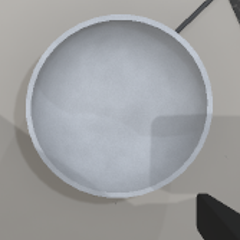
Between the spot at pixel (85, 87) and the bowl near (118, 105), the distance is 2.4 cm.
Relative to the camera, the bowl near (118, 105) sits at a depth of 36.8 cm.
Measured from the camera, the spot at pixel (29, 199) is 37.7 cm away.
